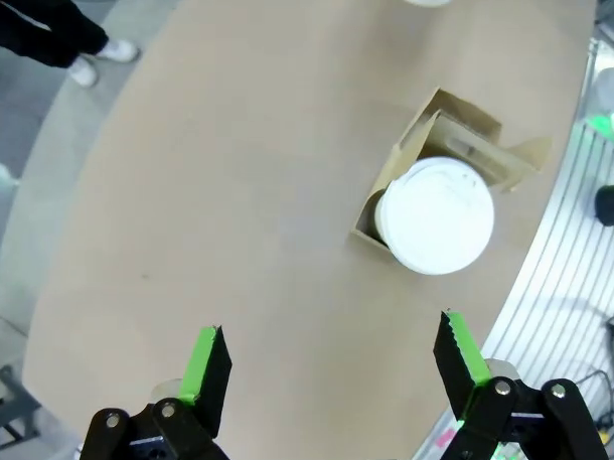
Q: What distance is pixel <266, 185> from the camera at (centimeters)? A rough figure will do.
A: About 45 centimeters.
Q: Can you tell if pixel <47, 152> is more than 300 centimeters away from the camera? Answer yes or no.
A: No.
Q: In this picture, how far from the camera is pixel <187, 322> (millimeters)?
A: About 454 millimeters.
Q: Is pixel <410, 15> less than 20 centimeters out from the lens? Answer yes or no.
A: No.
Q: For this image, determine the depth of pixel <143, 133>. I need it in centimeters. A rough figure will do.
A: About 47 centimeters.
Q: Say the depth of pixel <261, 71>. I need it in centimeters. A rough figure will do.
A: About 46 centimeters.
